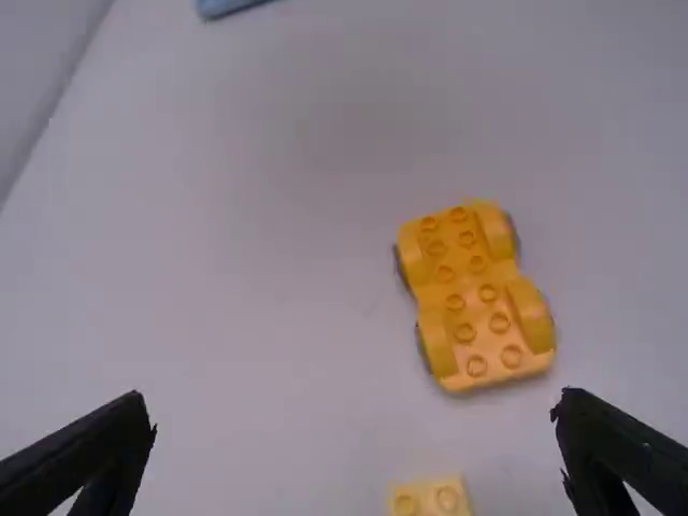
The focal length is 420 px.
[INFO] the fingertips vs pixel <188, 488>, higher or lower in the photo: higher
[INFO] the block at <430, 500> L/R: right
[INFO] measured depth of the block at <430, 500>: 16.9 cm
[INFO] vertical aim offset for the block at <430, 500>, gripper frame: down by 8.9 cm
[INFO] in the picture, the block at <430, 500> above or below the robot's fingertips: below
